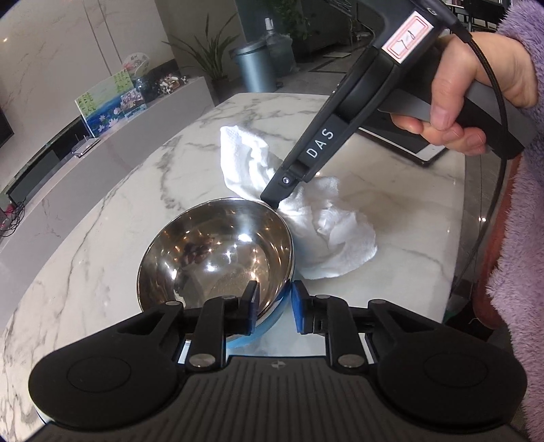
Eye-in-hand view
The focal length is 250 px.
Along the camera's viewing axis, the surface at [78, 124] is 45 in out.
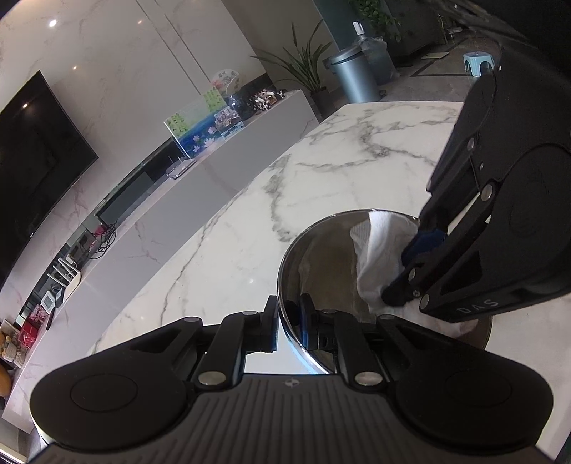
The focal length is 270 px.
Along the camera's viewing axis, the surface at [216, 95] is 57 in out.
